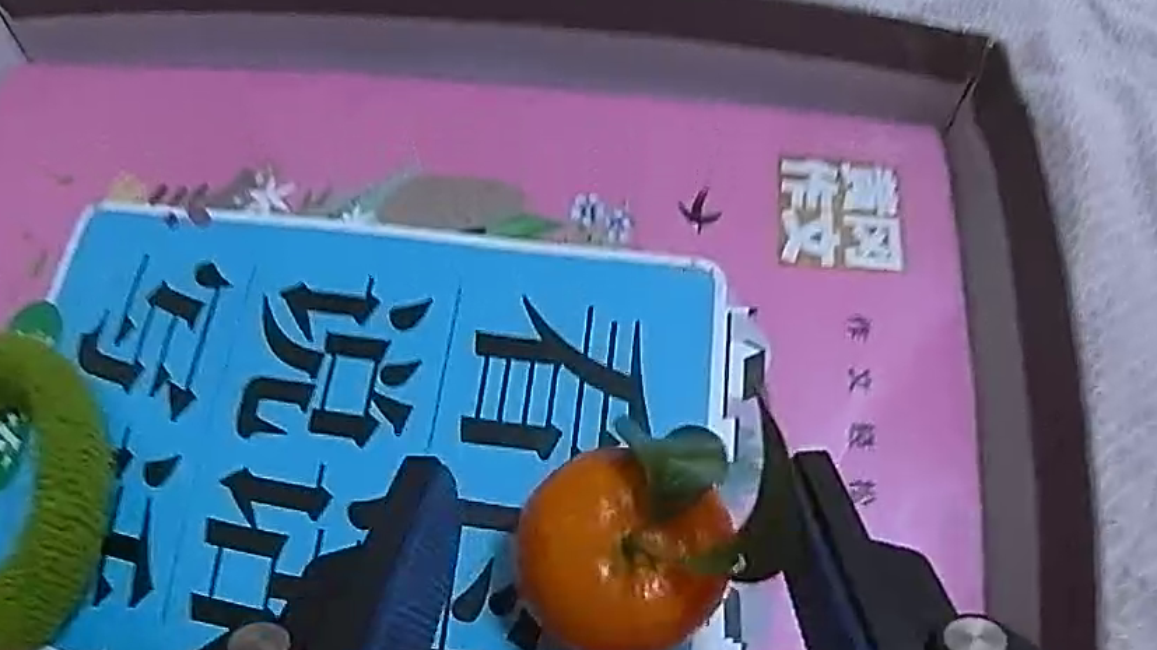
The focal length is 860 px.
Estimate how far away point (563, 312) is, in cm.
18.8
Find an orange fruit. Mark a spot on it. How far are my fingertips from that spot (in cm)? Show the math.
Where the fingertips would meet: pixel (630, 494), depth ≈ 12.9 cm
Orange fruit: pixel (603, 575), depth ≈ 13.4 cm
Forward = object depth − fingertip depth = 13.4 − 12.9 = 0.5 cm
Right of the fingertips ≈ -0.4 cm
Down from the fingertips ≈ 1.5 cm
Straight-line distance = √(forward² + right² + down²) = √(0.5² + (-0.4)² + 1.5²) = 1.6 cm
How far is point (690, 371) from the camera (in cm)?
18.2
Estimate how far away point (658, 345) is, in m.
0.185
